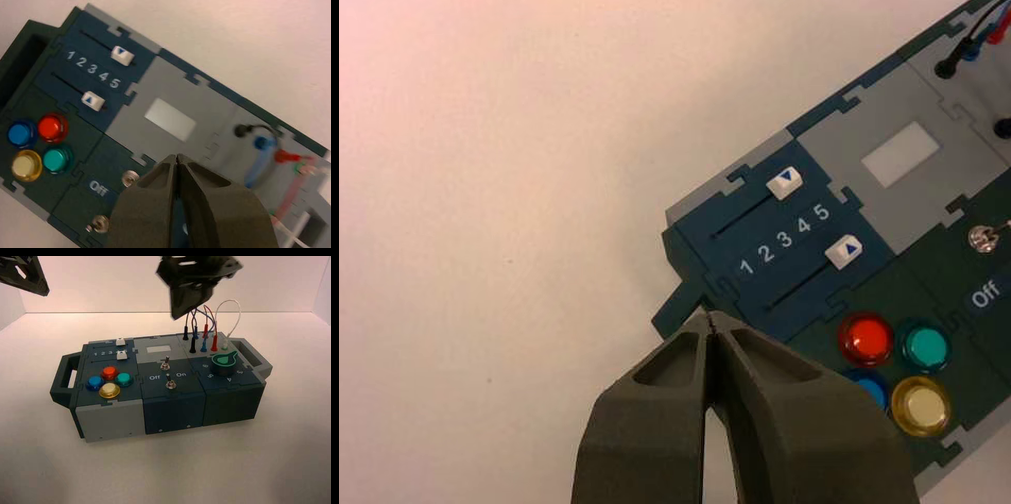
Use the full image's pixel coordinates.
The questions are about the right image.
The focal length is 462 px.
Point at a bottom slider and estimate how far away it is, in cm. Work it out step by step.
Location: (844, 252)
Opposite edges: (831, 262), (858, 239)
Apparent size = √((858 - 831)² + (262 - 239)²) = 35 px
Real size ≈ 2.0 cm
Distance from the camera = focal length × real size / apparent size = 462 × 2.0 / 35 = 26.4 cm
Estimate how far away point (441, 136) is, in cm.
40.5
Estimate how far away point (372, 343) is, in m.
0.363
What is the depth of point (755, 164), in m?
0.298
